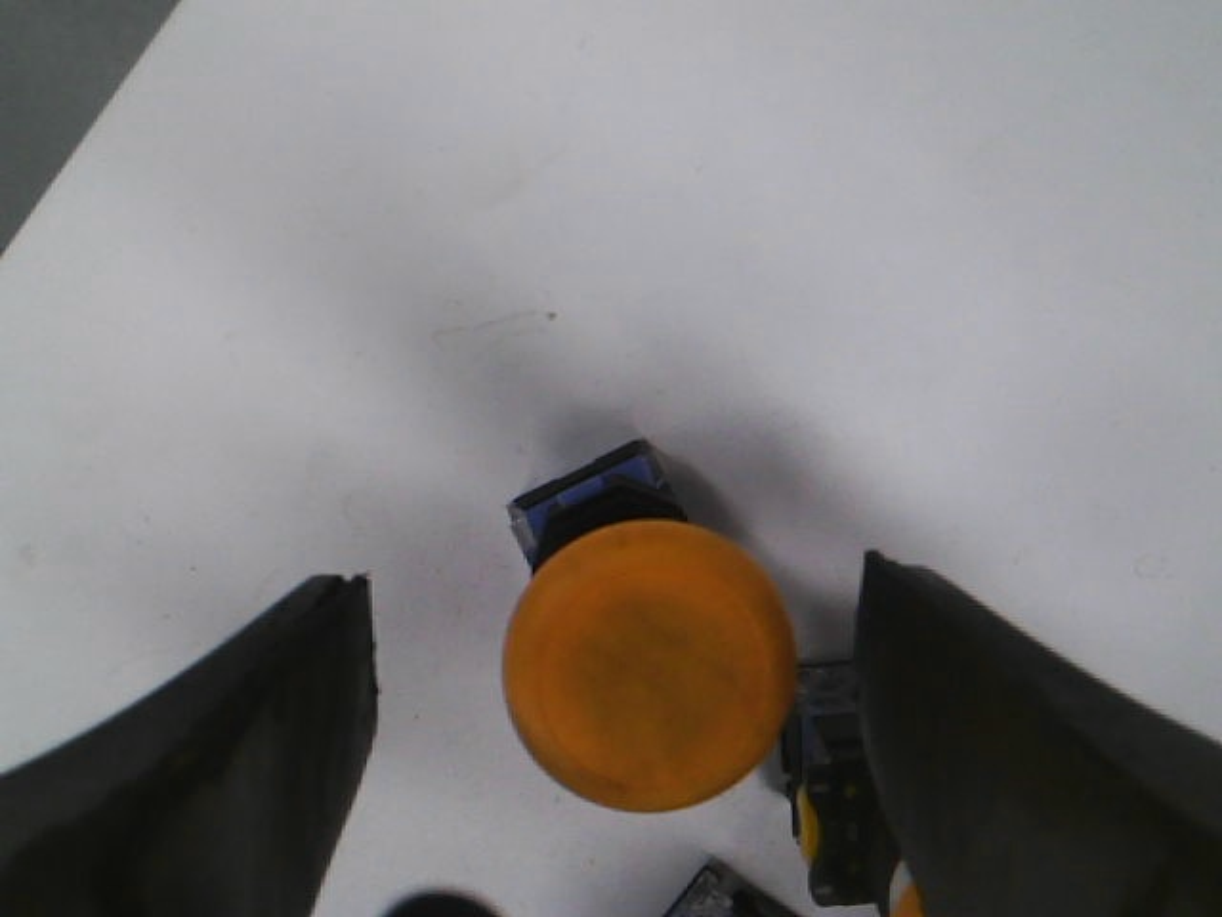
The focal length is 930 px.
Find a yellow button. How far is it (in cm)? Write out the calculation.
Pixel: (652, 660)
Edges: (505, 665), (795, 665)
Span in pixels = 795 - 505 = 290 px
Actual span ~ 3.8 cm
Distance from the camera = focal length * actual span / span in pixels = 930 * 3.8 / 290 = 12.2 cm
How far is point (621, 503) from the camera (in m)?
0.168
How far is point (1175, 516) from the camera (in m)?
0.200
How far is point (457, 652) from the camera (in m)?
0.194
